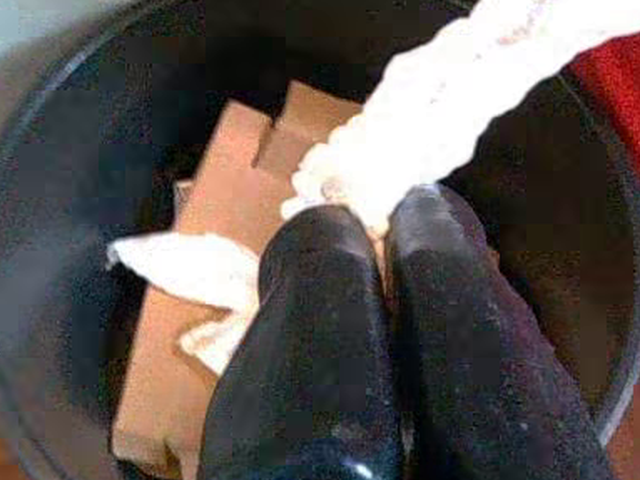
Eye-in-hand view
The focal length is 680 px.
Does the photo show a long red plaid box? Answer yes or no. No.
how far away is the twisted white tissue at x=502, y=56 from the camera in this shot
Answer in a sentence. The distance between the lens and the twisted white tissue at x=502, y=56 is 10.3 centimeters.
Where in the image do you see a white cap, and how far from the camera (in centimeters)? No white cap in view, so I can't say.
